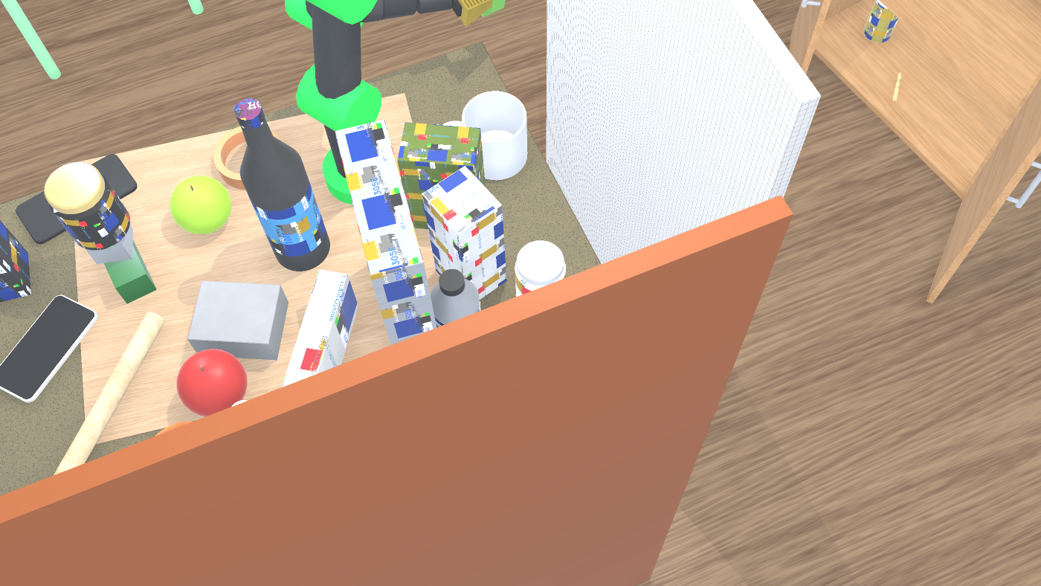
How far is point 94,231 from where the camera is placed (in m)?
1.284

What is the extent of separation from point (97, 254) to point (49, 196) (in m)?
0.124

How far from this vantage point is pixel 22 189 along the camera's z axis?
2.390 metres

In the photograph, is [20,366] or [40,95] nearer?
[20,366]

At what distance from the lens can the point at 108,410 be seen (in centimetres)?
129.8

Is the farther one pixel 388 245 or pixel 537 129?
pixel 537 129

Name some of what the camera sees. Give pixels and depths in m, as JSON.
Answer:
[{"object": "phone", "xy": [45, 348], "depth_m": 1.353}]

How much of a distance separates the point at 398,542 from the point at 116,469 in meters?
0.444

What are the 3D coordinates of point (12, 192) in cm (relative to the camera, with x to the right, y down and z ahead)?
(-116.2, -22.9, 238.6)

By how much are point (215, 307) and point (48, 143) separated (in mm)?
1382

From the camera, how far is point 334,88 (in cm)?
127.6

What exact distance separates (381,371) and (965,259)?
1.831 metres

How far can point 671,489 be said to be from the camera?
4.711ft

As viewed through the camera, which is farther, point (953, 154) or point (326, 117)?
point (953, 154)

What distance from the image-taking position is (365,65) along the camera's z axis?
100.19 inches

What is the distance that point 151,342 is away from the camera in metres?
1.348

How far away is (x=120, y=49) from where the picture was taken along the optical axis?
2583mm

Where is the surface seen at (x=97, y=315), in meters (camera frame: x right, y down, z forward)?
(-0.559, 0.030, 1.381)
